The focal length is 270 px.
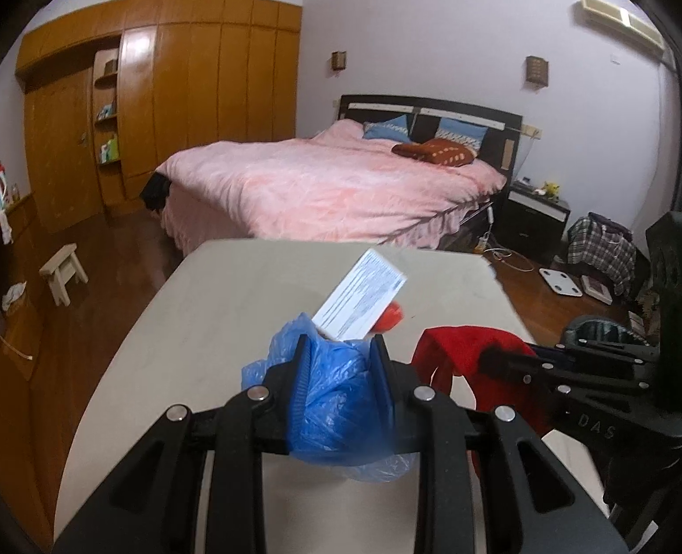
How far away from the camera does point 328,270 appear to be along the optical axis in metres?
0.436

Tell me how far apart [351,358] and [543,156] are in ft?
7.775

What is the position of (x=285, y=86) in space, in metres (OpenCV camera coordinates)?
(-0.731, -2.517, 2.874)

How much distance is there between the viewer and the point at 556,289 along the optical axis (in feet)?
4.254

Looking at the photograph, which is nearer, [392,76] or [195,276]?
[195,276]

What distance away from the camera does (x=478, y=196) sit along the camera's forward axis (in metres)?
1.326

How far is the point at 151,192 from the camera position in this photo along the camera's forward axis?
1.323 meters

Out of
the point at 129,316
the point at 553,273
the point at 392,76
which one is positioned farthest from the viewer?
the point at 392,76

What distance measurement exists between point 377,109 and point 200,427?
9.578 ft

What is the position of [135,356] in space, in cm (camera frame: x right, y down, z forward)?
(-25.6, 9.9, 25.5)

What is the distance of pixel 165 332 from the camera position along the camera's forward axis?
29.6 centimetres

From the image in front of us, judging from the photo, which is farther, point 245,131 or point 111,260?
point 245,131

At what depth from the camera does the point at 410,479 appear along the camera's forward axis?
0.569 ft

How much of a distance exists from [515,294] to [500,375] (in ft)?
4.691

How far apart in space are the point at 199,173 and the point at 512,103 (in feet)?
7.495

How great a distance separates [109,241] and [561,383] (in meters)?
2.682

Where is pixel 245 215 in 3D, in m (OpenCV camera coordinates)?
(-0.248, -0.159, 0.661)

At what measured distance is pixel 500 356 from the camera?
13.7 cm

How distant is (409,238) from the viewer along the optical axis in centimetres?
93.3

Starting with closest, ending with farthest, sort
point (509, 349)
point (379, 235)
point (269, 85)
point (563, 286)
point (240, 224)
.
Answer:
point (509, 349)
point (240, 224)
point (379, 235)
point (563, 286)
point (269, 85)

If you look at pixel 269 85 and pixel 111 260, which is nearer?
pixel 111 260

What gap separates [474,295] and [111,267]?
205.5 cm

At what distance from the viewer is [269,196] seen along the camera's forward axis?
2.181ft
